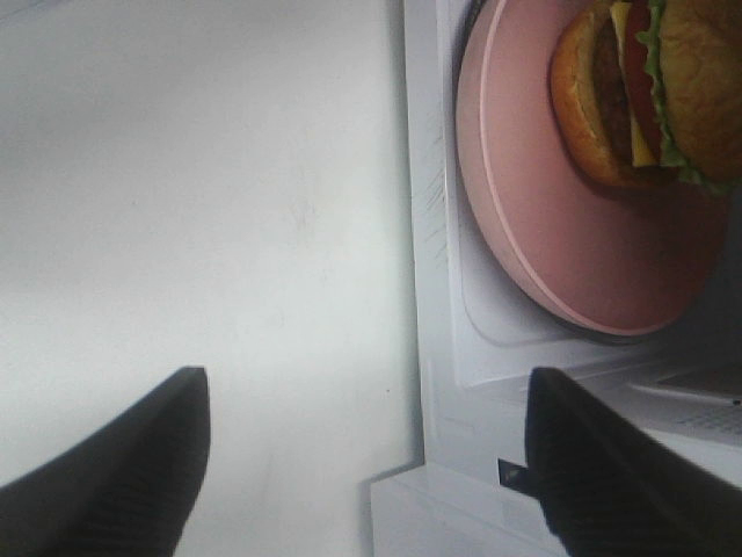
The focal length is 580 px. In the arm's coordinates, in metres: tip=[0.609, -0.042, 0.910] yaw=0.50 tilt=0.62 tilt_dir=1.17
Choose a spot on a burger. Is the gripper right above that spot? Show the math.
Burger: pixel (678, 93)
Where the gripper would land: (187, 327)
Offset right in the image ≈ 0.185 m
Offset up in the image ≈ 0.104 m
Image right, in the arm's axes = (cos(yaw), sin(yaw)) = (cos(0.50), sin(0.50)) = (0.878, 0.479)
Image up, in the arm's axes = (-sin(yaw), cos(yaw)) = (-0.479, 0.878)
Move = offset right × image right + offset up × image up = 0.185 × (0.878, 0.479) + 0.104 × (-0.479, 0.878) = (0.113, 0.180) m
Target = tip + move = (0.609, -0.042) + (0.113, 0.180) = (0.722, 0.138) m
Distance to move = √(0.113² + 0.180²) = 0.213 m
Lined up (within 0.02 m)? 0.213 ≥ 0.02, so no
